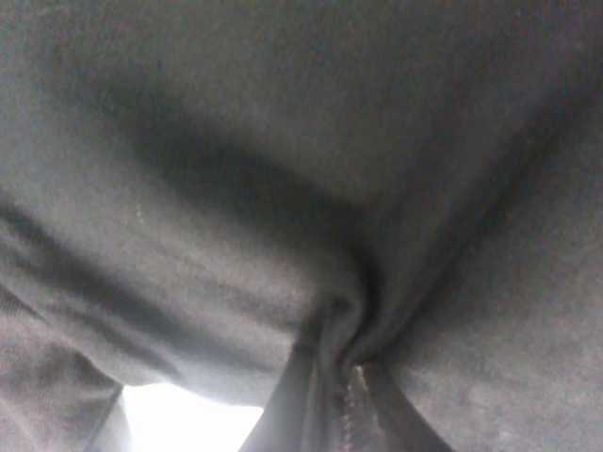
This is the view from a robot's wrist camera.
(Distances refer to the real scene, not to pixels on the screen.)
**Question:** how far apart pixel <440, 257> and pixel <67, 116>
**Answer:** Around 7.8 centimeters.

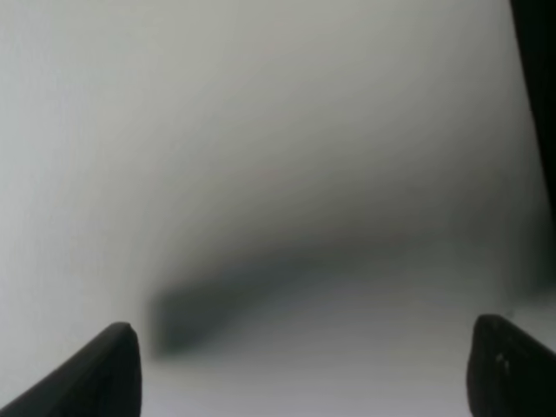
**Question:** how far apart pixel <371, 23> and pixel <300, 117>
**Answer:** Around 2.6 centimeters.

